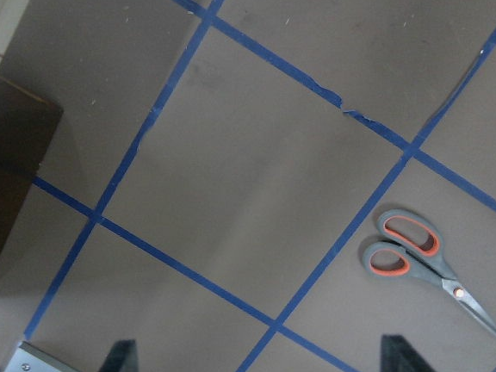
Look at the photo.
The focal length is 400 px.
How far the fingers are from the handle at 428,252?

The handle at 428,252 sits 325 mm from the gripper's fingertips.

